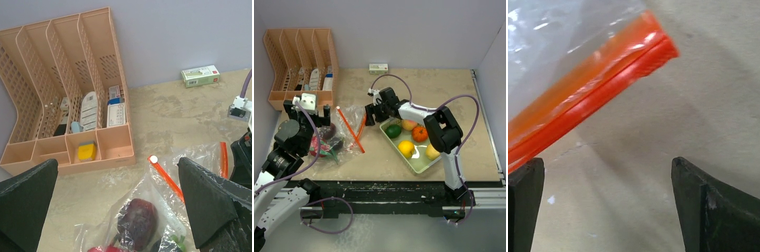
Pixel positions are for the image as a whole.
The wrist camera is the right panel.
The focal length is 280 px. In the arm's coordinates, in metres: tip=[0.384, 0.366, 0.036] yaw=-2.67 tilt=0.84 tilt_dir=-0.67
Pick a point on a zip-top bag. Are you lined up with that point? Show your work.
Zip-top bag: pixel (511, 36)
Where the gripper would land, going straight down: (621, 154)
Offset right in the picture ≈ -0.071 m
Offset up in the picture ≈ 0.071 m
Picture right, in the arm's axes = (cos(yaw), sin(yaw)) = (cos(-2.67), sin(-2.67)) = (-0.891, -0.454)
Picture up, in the arm's axes = (-sin(yaw), cos(yaw)) = (0.454, -0.891)
Move = offset right × picture right + offset up × picture up = -0.071 × (-0.891, -0.454) + 0.071 × (0.454, -0.891) = (0.095, -0.031) m
New position = tip + move = (0.384, 0.366) + (0.095, -0.031) = (0.479, 0.335) m
Length of the move = √(0.095² + (-0.031)²) = 0.100 m
Lined up (within 0.02 m)? 0.100 ≥ 0.02, so no
